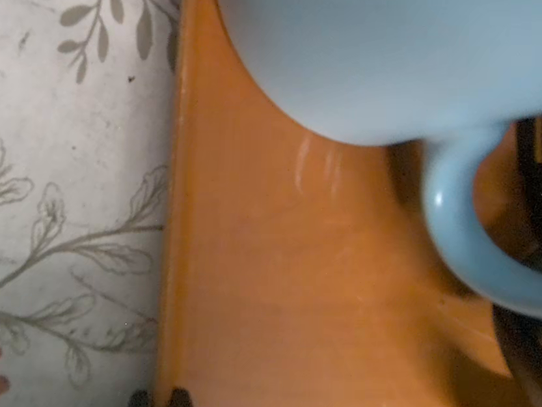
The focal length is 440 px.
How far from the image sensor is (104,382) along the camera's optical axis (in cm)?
9.6

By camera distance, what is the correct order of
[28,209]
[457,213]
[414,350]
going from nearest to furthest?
[28,209], [457,213], [414,350]

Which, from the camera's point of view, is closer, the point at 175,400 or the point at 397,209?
the point at 175,400

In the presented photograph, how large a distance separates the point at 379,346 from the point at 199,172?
2.48 inches

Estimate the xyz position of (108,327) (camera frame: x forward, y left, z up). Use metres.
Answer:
(0.096, 0.037, -0.026)

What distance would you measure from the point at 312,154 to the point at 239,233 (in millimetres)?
27

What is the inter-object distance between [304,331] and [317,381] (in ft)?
0.039

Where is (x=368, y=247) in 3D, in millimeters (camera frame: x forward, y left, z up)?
(124, -23, -10)

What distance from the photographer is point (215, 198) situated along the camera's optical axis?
106mm

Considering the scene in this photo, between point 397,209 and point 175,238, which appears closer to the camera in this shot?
point 175,238

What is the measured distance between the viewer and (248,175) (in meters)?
0.109

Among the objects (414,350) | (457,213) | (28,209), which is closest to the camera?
(28,209)

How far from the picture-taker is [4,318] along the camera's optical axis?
0.281ft

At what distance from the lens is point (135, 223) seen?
0.099 meters

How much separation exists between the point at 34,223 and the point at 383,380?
95 millimetres

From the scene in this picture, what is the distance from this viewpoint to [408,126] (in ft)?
0.335

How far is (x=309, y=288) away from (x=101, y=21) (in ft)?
0.260

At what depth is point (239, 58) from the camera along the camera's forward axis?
4.26 inches

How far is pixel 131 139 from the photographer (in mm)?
98

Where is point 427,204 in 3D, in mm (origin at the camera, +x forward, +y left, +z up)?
(111, -33, 0)

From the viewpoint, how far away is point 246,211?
0.359 ft

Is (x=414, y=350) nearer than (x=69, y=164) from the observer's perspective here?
No

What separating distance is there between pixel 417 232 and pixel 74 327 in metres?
0.091
